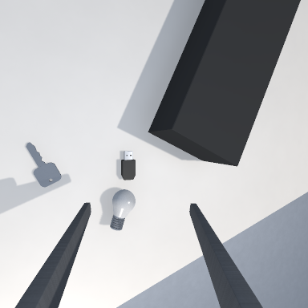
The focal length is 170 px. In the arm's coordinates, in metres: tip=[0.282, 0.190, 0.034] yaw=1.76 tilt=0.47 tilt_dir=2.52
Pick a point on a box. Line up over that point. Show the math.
Box: pixel (223, 77)
Where the gripper would land: (112, 177)
Offset right in the image ≈ 0.120 m
Offset up in the image ≈ 0.127 m
Image right, in the arm's axes = (cos(yaw), sin(yaw)) = (cos(1.76), sin(1.76)) = (-0.188, 0.982)
Image up, in the arm's axes = (-sin(yaw), cos(yaw)) = (-0.982, -0.188)
Move = offset right · image right + offset up · image up = 0.120 · (-0.188, 0.982) + 0.127 · (-0.982, -0.188) = (-0.147, 0.094) m
Target = tip + move = (0.282, 0.190) + (-0.147, 0.094) = (0.135, 0.284) m
Distance to move = √((-0.147)² + 0.094²) = 0.174 m
Lined up before the move (within 0.02 m)? 0.174 ≥ 0.02, so no
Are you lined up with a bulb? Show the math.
Bulb: pixel (121, 208)
Where the gripper would land: (112, 177)
Offset right in the image ≈ 0.006 m
Offset up in the image ≈ -0.033 m
Image right, in the arm's axes = (cos(yaw), sin(yaw)) = (cos(1.76), sin(1.76)) = (-0.188, 0.982)
Image up, in the arm's axes = (-sin(yaw), cos(yaw)) = (-0.982, -0.188)
Move = offset right · image right + offset up · image up = 0.006 · (-0.188, 0.982) + (-0.033) · (-0.982, -0.188) = (0.031, 0.012) m
Target = tip + move = (0.282, 0.190) + (0.031, 0.012) = (0.313, 0.202) m
Distance to move = √(0.031² + 0.012²) = 0.033 m
Lined up (within 0.02 m)? 0.033 ≥ 0.02, so no
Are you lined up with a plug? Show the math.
Plug: pixel (128, 166)
Where the gripper would land: (112, 177)
Offset right in the image ≈ 0.020 m
Offset up in the image ≈ 0.016 m
Image right, in the arm's axes = (cos(yaw), sin(yaw)) = (cos(1.76), sin(1.76)) = (-0.188, 0.982)
Image up, in the arm's axes = (-sin(yaw), cos(yaw)) = (-0.982, -0.188)
Move = offset right · image right + offset up · image up = 0.020 · (-0.188, 0.982) + 0.016 · (-0.982, -0.188) = (-0.019, 0.017) m
Target = tip + move = (0.282, 0.190) + (-0.019, 0.017) = (0.263, 0.207) m
Distance to move = √((-0.019)² + 0.017²) = 0.025 m
Lined up (within 0.02 m)? 0.025 ≥ 0.02, so no
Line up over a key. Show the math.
Key: pixel (43, 168)
Where the gripper would land: (112, 177)
Offset right in the image ≈ -0.082 m
Offset up in the image ≈ 0.017 m
Image right, in the arm's axes = (cos(yaw), sin(yaw)) = (cos(1.76), sin(1.76)) = (-0.188, 0.982)
Image up, in the arm's axes = (-sin(yaw), cos(yaw)) = (-0.982, -0.188)
Move = offset right · image right + offset up · image up = -0.082 · (-0.188, 0.982) + 0.017 · (-0.982, -0.188) = (-0.001, -0.084) m
Target = tip + move = (0.282, 0.190) + (-0.001, -0.084) = (0.281, 0.106) m
Distance to move = √((-0.001)² + (-0.084)²) = 0.084 m
Lined up before the move (within 0.02 m)? 0.084 ≥ 0.02, so no
